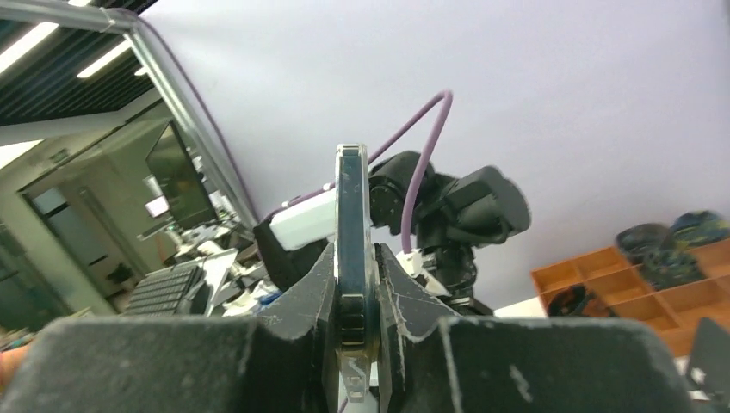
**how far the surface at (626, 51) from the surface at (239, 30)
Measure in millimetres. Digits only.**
742

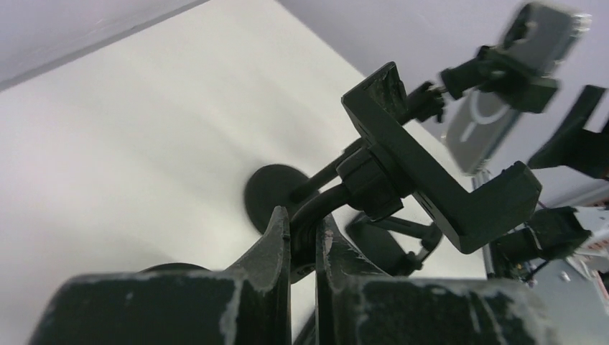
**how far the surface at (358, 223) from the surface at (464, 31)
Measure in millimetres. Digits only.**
536

